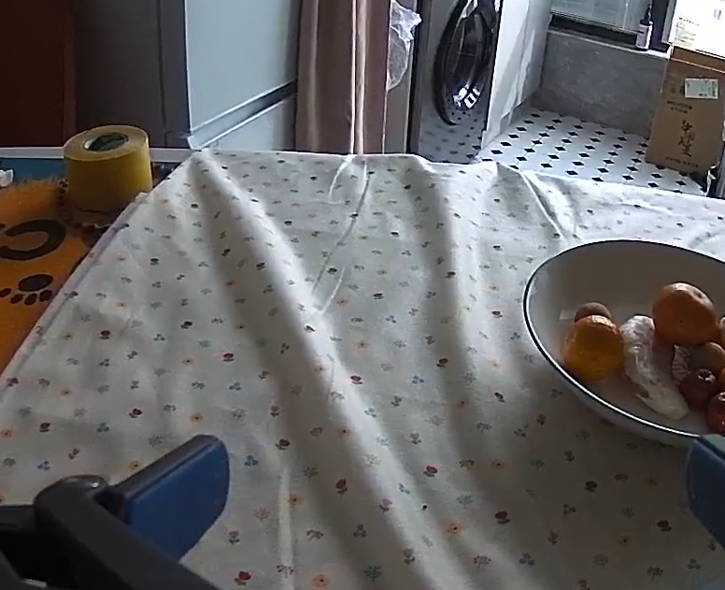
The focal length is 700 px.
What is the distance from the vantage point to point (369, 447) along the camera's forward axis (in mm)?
370

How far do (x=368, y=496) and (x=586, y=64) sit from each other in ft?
9.326

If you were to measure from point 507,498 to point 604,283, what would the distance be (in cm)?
20.0

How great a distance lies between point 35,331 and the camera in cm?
43.7

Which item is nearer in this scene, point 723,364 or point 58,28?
point 723,364

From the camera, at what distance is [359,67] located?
141.3 centimetres

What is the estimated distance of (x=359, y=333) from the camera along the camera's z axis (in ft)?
1.501

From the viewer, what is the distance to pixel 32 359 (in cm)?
41.5

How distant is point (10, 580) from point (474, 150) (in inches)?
95.02

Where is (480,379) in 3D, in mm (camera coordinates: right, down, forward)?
(72, 52, 423)

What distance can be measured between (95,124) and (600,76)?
2290 mm

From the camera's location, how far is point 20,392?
39.1cm

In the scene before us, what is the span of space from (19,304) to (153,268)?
10.9 centimetres

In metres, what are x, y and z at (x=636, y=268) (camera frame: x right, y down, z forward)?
(0.202, -0.019, 0.486)

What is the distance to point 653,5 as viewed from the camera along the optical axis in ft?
8.544

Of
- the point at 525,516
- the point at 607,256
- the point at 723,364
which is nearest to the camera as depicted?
the point at 525,516

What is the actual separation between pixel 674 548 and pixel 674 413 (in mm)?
93

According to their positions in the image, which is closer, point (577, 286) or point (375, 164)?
point (577, 286)

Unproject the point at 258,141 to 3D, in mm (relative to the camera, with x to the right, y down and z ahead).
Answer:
(-204, -292, 1306)

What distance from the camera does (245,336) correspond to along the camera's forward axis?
1.485 feet

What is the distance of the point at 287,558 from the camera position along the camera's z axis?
31.8cm

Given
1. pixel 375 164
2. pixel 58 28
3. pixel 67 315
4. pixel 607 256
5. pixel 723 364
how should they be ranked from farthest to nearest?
1. pixel 58 28
2. pixel 375 164
3. pixel 607 256
4. pixel 67 315
5. pixel 723 364

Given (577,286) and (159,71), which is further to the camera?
(159,71)
